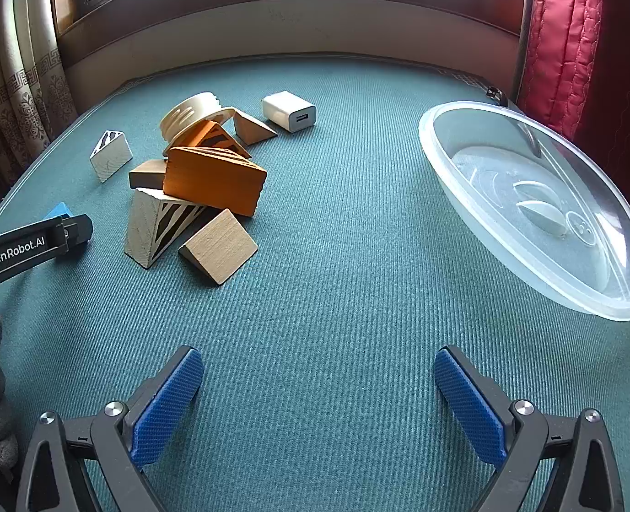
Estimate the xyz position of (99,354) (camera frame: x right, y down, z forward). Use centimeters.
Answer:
(-11.3, 5.0, 10.8)

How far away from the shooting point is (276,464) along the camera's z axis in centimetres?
8.5

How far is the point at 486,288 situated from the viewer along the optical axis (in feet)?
0.425

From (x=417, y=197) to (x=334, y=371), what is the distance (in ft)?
0.397

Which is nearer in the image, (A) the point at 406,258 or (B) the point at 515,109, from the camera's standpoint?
(A) the point at 406,258

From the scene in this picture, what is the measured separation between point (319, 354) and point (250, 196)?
9.6 centimetres

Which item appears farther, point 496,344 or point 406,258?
point 406,258

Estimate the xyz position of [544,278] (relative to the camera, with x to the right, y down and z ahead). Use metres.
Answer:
(0.102, 0.009, 0.094)

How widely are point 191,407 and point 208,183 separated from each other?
4.60 inches

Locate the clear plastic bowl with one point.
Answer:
[616,306]

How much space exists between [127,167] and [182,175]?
124 mm

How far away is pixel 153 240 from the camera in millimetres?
138

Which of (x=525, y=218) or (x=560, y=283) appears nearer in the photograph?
(x=560, y=283)

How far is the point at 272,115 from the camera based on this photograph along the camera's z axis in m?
0.225

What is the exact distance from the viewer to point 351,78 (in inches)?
12.70

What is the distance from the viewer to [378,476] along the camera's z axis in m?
0.081

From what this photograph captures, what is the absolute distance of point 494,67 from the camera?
378 millimetres

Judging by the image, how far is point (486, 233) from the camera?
0.388 ft
